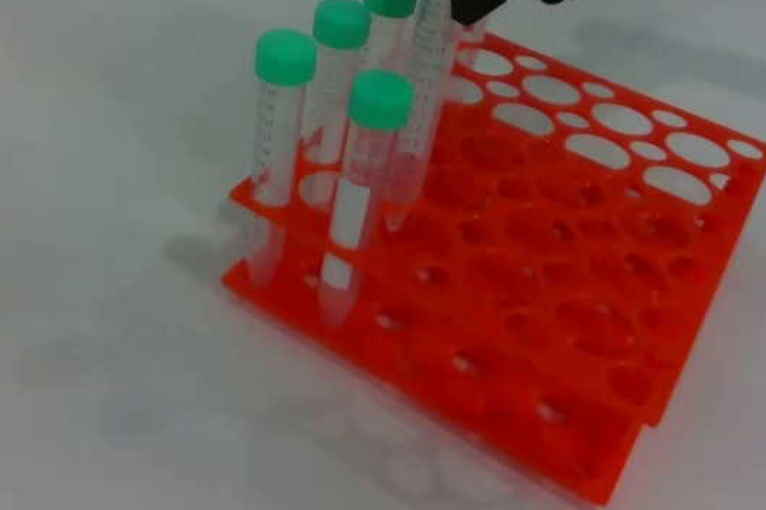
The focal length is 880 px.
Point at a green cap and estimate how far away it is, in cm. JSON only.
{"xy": [285, 61], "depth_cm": 29.0}
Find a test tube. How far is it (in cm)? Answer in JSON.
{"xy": [380, 94], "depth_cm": 27.8}
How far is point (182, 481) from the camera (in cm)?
29.8
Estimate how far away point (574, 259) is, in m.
0.330
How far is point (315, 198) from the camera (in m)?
0.347
